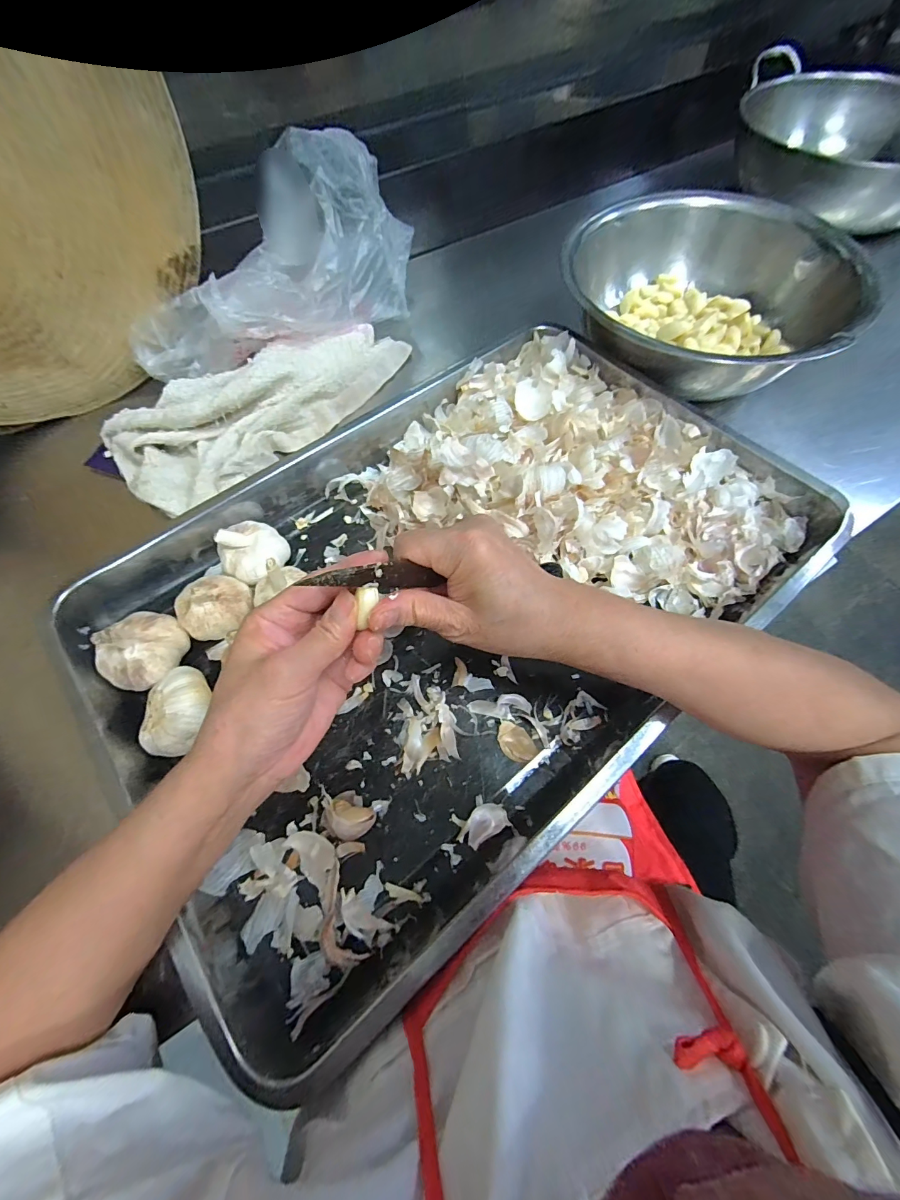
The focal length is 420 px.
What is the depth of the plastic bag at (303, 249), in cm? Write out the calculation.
Edge pixels: (148, 316), (407, 314)
True span ≈ 28.8 cm
Span in pixels = √((407 - 148)² + (316 - 314)²) = 259 px
Depth = focal length · true span / span in pixels = 420 · 28.8 / 259 = 46.7 cm
